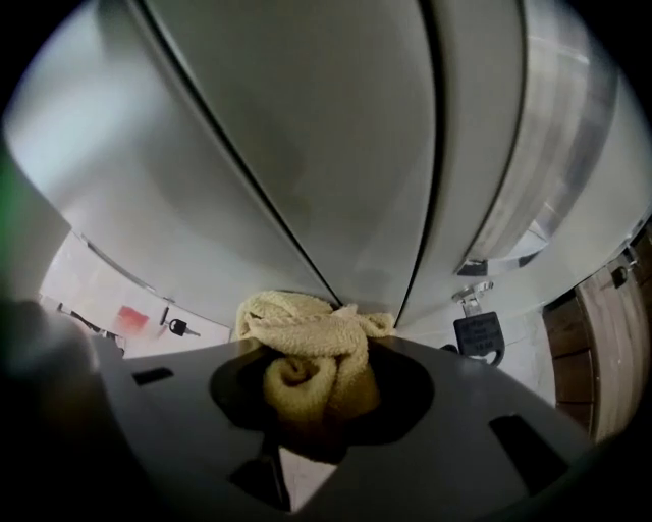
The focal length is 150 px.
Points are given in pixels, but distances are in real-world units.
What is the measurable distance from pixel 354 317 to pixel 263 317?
0.047 meters

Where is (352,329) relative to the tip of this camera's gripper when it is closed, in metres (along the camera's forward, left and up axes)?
(-0.036, -0.020, 0.018)

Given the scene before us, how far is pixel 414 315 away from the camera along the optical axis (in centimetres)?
8.4

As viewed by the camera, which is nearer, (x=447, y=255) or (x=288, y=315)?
(x=447, y=255)

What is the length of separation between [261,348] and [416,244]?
77 millimetres

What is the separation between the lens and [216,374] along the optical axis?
0.130ft

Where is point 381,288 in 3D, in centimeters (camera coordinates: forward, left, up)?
(5.6, -2.1, -1.2)

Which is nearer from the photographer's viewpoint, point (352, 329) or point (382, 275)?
point (382, 275)

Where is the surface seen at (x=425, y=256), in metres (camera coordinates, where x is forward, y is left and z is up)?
(0.039, -0.028, 0.000)

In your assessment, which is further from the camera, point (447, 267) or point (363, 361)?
point (363, 361)

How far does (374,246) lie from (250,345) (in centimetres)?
7.2

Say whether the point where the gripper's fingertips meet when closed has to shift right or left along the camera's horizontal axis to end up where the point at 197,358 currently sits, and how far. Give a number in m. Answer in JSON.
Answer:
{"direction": "left", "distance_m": 0.046}

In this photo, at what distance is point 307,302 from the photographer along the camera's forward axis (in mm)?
73

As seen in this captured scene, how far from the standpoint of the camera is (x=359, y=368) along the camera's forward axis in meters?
0.063

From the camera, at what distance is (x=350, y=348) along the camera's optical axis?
6.6 cm

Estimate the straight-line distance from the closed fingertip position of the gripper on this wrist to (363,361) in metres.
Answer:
0.049

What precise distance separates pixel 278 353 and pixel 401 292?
0.064m

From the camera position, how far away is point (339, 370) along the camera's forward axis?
0.207 feet

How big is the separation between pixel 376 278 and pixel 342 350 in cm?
4.0

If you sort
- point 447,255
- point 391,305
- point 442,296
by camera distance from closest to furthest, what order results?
1. point 447,255
2. point 442,296
3. point 391,305

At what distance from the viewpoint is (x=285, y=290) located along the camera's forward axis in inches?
2.93

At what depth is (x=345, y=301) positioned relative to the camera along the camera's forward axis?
0.080m

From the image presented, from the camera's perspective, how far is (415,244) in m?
0.036

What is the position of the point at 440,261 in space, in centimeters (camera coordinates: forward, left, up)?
(4.0, -3.4, -0.1)

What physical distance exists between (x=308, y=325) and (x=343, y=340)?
1.8cm

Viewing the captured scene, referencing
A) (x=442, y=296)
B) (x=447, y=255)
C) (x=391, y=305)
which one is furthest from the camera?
(x=391, y=305)
